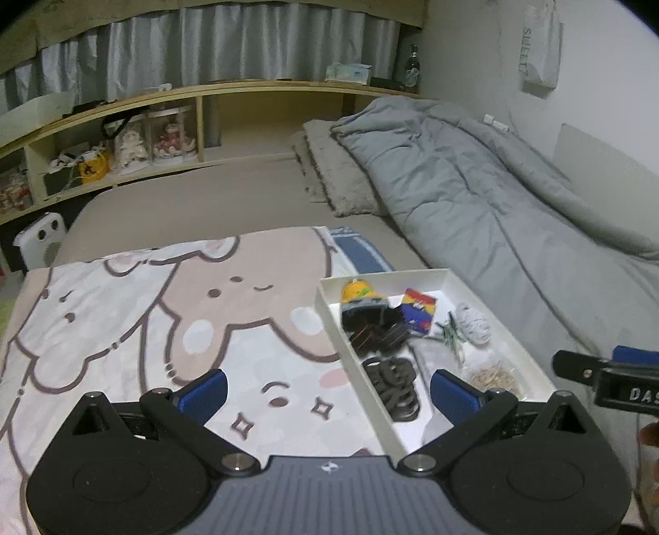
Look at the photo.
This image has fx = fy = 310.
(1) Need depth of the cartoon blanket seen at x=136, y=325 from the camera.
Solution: 0.42 metres.
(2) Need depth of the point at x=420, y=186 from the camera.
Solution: 0.71 metres.
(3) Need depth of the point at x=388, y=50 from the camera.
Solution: 1.25 metres.
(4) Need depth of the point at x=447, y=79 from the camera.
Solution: 1.15 metres.
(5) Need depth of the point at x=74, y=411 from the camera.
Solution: 0.06 metres.
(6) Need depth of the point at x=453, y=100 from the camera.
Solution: 1.16 metres.
